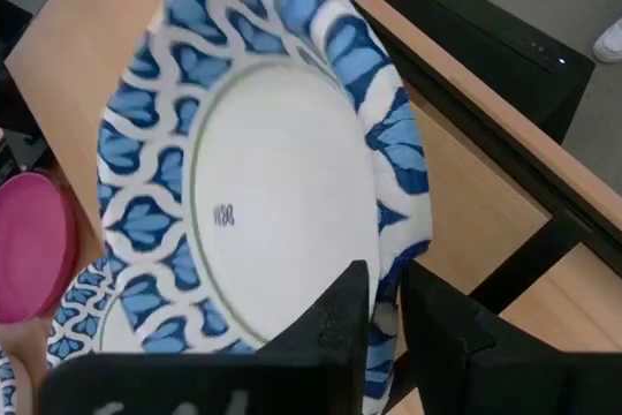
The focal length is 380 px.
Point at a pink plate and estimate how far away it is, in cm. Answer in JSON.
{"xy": [30, 225], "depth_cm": 49.8}
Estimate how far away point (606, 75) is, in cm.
101.1
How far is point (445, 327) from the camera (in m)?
0.07
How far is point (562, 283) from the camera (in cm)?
27.2
